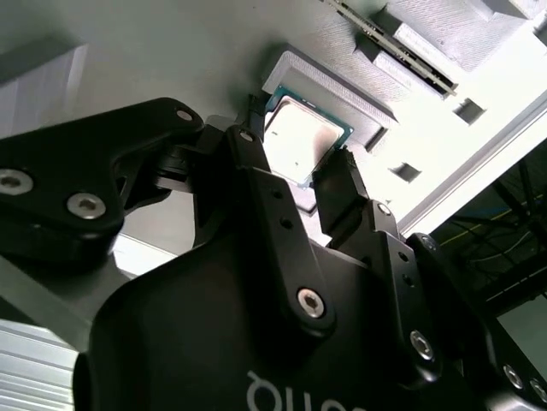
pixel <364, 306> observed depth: 8.4 centimeters
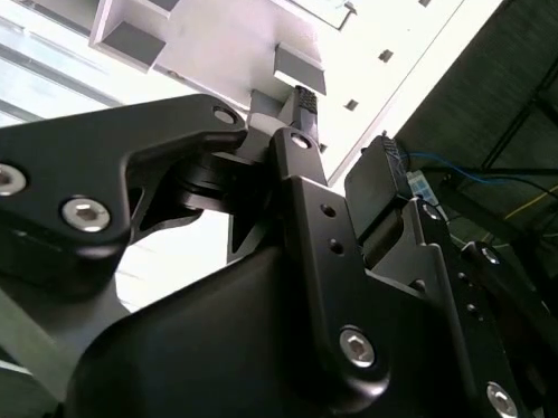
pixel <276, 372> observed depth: 6.7 centimeters
